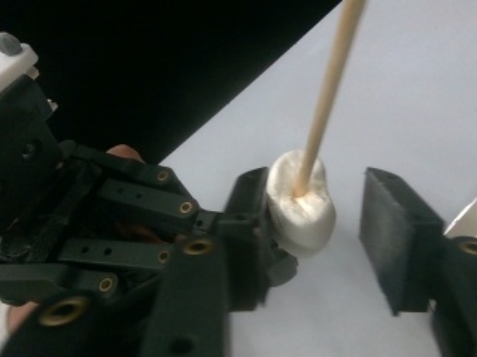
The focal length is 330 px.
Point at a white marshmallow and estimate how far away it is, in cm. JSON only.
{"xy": [303, 214], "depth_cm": 8.8}
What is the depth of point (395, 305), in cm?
8.2
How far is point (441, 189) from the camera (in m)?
0.217
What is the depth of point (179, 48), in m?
0.691
